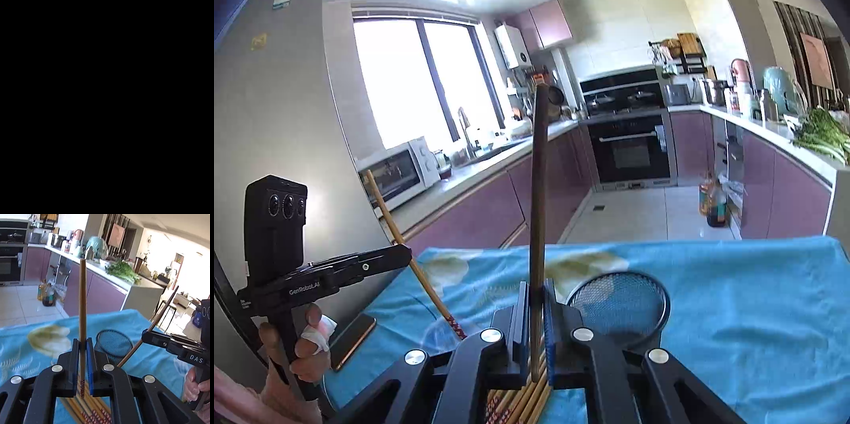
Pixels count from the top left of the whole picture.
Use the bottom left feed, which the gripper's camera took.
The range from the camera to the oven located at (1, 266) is 157.2 cm.
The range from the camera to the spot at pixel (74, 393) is 6.7 cm.
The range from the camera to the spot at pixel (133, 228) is 371.0 cm.
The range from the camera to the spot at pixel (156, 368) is 38.9 cm.
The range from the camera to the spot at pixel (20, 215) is 156.9 cm.
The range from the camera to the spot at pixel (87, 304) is 125.8 cm.
